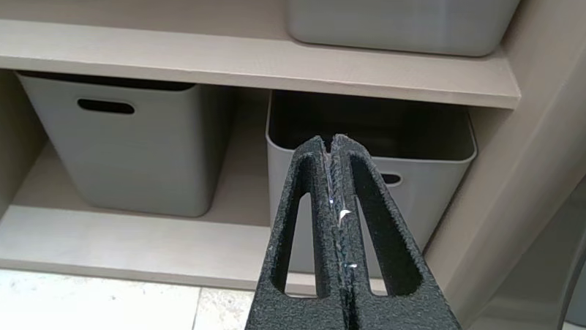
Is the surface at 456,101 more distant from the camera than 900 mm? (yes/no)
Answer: no
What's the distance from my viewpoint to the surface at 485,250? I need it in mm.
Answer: 587 mm
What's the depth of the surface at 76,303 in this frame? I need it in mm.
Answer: 770 mm
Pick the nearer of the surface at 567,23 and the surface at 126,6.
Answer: the surface at 567,23
